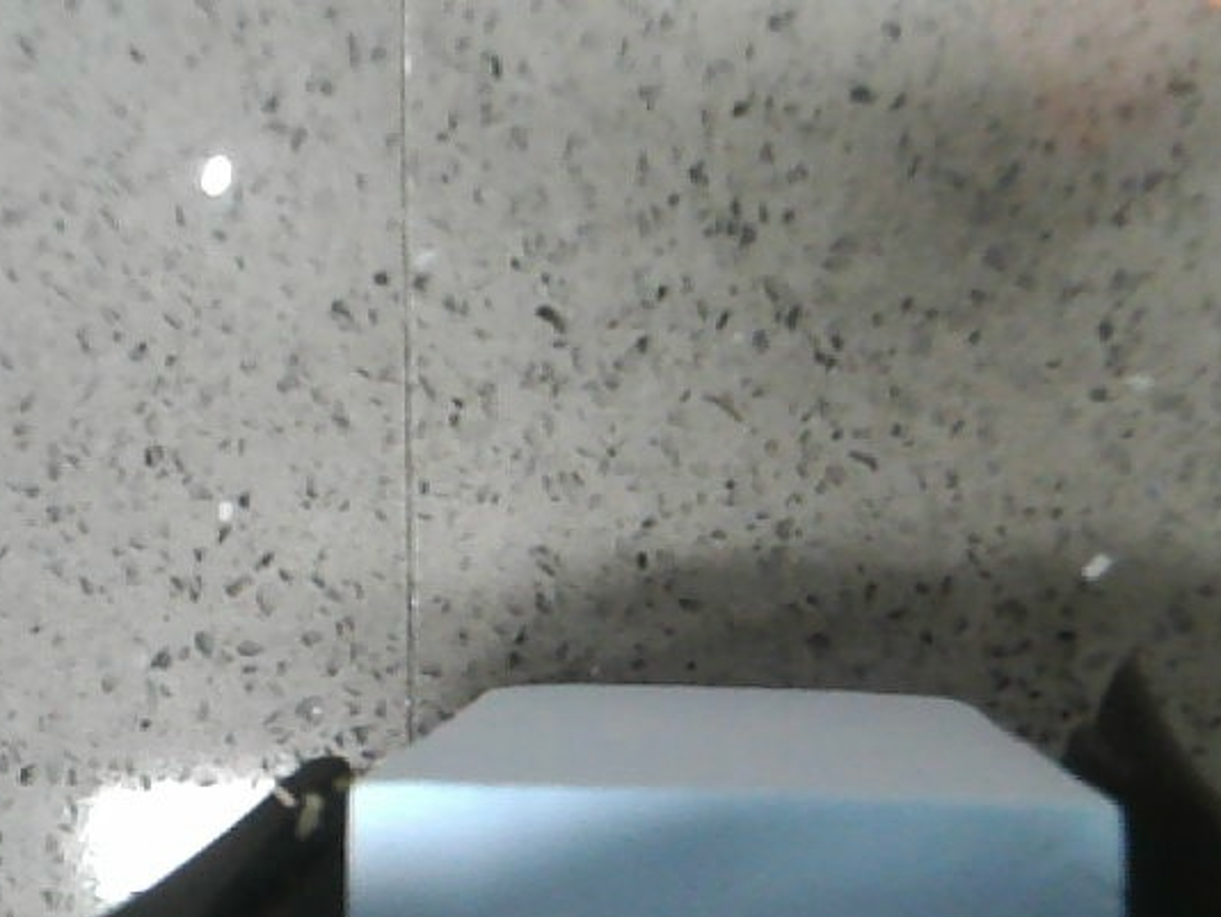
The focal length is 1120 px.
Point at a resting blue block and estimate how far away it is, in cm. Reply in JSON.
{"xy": [623, 890], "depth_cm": 8.6}
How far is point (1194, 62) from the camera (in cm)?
14.7
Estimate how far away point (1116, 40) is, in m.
0.147
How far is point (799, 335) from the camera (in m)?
0.146
